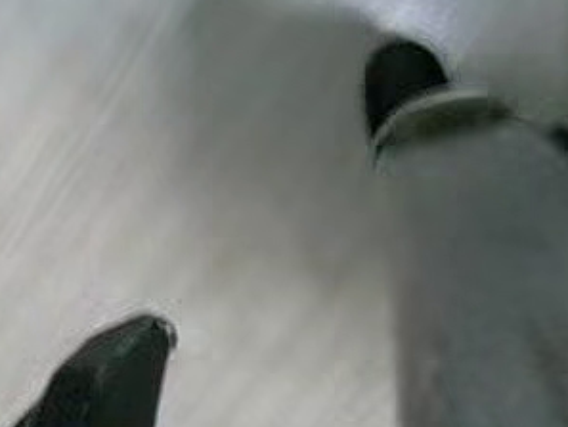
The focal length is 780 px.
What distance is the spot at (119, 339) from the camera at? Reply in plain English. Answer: From the viewpoint of this photo, the spot at (119, 339) is 3.9 inches away.
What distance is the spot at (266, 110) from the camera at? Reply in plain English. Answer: From the viewpoint of this photo, the spot at (266, 110) is 22.3 inches away.
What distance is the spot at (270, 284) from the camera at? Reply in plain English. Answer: From the viewpoint of this photo, the spot at (270, 284) is 23.6 inches away.
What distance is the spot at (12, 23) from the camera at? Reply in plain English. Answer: From the viewpoint of this photo, the spot at (12, 23) is 21.5 inches away.
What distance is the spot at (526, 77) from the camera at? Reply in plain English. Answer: From the viewpoint of this photo, the spot at (526, 77) is 21.8 inches away.
